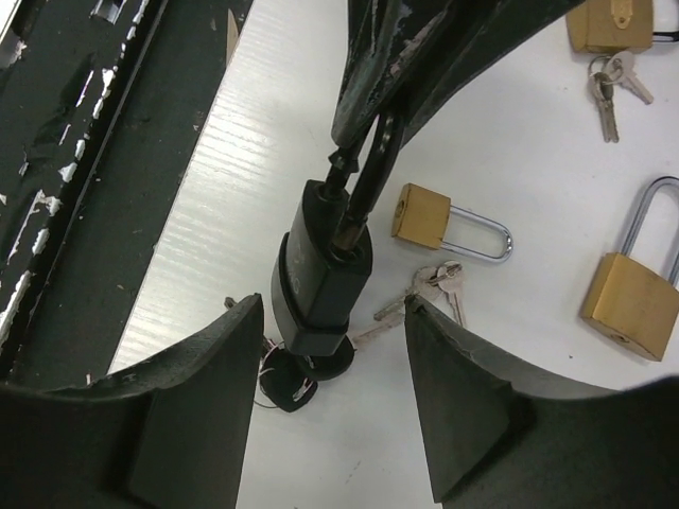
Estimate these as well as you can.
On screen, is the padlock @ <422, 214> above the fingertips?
Yes.
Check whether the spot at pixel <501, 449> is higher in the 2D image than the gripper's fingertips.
No.
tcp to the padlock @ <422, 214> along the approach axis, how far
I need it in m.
About 0.072 m, forward only.
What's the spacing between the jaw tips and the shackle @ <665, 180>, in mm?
Looks like 250 mm.
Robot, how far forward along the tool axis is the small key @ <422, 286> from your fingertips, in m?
Close to 0.048 m.
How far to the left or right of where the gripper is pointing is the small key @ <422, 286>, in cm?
My estimate is 4.8 cm to the right.
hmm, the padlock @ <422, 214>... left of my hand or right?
I'm going with right.
